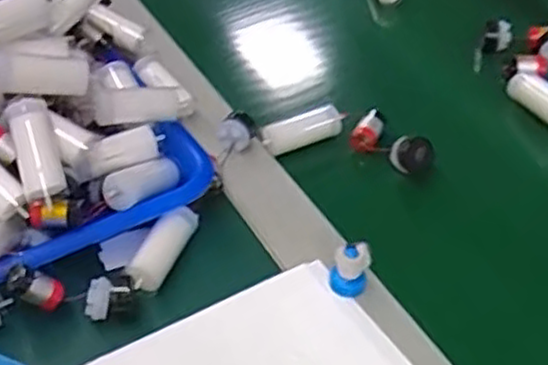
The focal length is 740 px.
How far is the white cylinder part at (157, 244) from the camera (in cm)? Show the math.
Opposite edges: (188, 207), (135, 289)
Real span ≈ 5.3 cm
Span in the image = √((188 - 135)² + (289 - 207)²) = 98 px
Depth = focal length × real span / span in the image = 740 × 5.3 / 98 = 40.0 cm
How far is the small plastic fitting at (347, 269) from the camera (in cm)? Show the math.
Opposite edges: (350, 243), (350, 298)
Real span ≈ 2.8 cm
Span in the image = 298 - 243 = 55 px
Depth = focal length × real span / span in the image = 740 × 2.8 / 55 = 37.7 cm
